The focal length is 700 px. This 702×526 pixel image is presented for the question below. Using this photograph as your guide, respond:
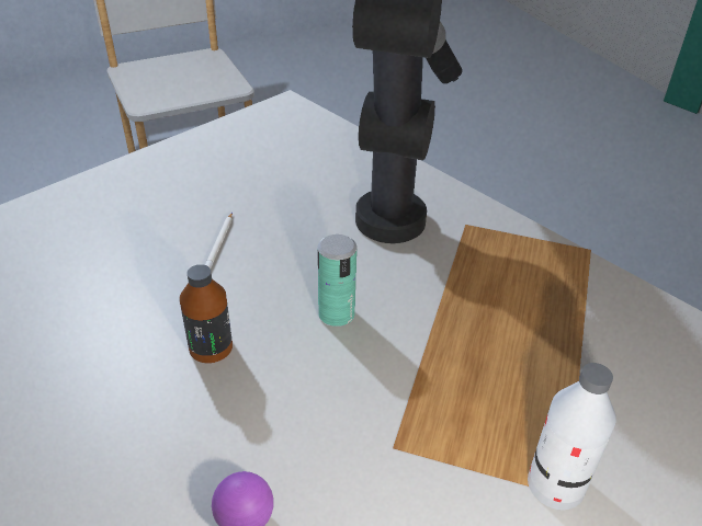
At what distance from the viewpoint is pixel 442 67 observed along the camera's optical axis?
53.75 inches

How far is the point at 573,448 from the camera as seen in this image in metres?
0.73

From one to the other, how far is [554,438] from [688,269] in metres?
2.00

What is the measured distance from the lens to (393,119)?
3.378 ft

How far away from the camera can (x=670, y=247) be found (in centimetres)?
256.8

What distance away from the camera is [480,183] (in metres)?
2.86

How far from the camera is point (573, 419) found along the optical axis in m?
0.71

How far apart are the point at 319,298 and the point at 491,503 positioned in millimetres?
358

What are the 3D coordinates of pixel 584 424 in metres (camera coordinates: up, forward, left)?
(-0.163, 0.709, -0.235)

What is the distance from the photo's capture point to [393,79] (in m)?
0.97

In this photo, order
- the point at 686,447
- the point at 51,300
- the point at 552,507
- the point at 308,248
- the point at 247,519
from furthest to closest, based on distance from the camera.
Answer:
the point at 308,248
the point at 51,300
the point at 686,447
the point at 552,507
the point at 247,519

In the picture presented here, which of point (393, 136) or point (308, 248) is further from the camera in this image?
point (308, 248)

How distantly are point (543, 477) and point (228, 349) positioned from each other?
43.9cm

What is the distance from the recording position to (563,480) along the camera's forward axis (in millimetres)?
764

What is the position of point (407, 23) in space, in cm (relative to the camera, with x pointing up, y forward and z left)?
(30.2, 88.7, -7.1)

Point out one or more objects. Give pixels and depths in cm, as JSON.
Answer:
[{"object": "pen", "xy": [218, 241], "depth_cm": 114.1}, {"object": "ball", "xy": [242, 501], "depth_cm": 73.1}, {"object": "bottle", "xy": [573, 439], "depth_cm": 72.0}]

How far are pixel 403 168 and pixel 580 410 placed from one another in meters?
0.51

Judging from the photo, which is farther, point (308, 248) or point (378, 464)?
point (308, 248)
